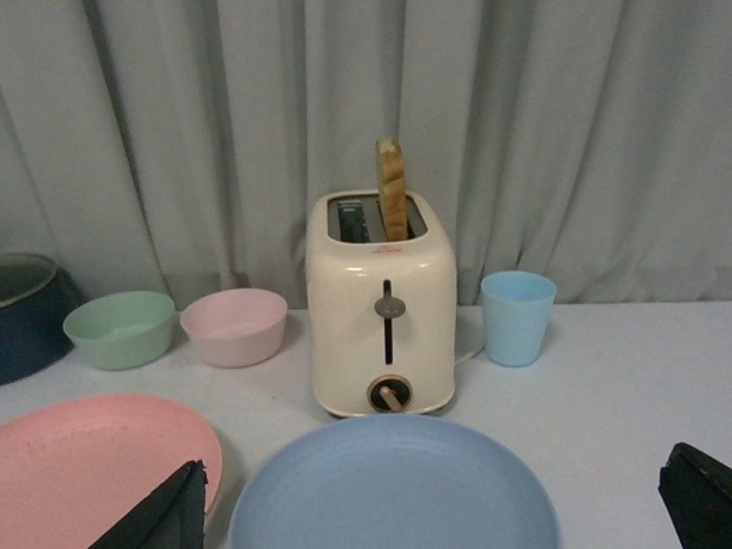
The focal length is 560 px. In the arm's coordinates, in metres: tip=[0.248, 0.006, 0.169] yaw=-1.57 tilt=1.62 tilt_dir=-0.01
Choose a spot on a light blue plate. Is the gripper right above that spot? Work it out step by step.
Light blue plate: at (394, 537)
Where the gripper would land: below the image
Gap right in the image: about 0.006 m
Gap up in the image: about 0.208 m
Image right, in the arm's axes = (cos(yaw), sin(yaw)) = (cos(-1.57), sin(-1.57)) = (0.001, -1.000)
Image up, in the arm's axes = (-sin(yaw), cos(yaw)) = (1.000, 0.001)
Move = gap right * image right + gap up * image up = 0.006 * (0.001, -1.000) + 0.208 * (1.000, 0.001) = (0.208, -0.006) m
Target = tip + move = (0.248, 0.006) + (0.208, -0.006) = (0.456, 0.000) m
Length of the move = sqrt(0.208^2 + (-0.006)^2) = 0.208 m
Lined up (within 0.02 m)? 0.208 >= 0.02, so no
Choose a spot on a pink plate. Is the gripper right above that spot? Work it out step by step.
Pink plate: at (28, 494)
Where the gripper would land: below the image
Gap right in the image: about -0.282 m
Gap up in the image: about 0.255 m
Image right, in the arm's axes = (cos(yaw), sin(yaw)) = (cos(-1.57), sin(-1.57)) = (0.001, -1.000)
Image up, in the arm's axes = (-sin(yaw), cos(yaw)) = (1.000, 0.001)
Move = gap right * image right + gap up * image up = -0.282 * (0.001, -1.000) + 0.255 * (1.000, 0.001) = (0.255, 0.282) m
Target = tip + move = (0.248, 0.006) + (0.255, 0.282) = (0.503, 0.288) m
Length of the move = sqrt(0.255^2 + 0.282^2) = 0.380 m
Lined up (within 0.02 m)? 0.380 >= 0.02, so no
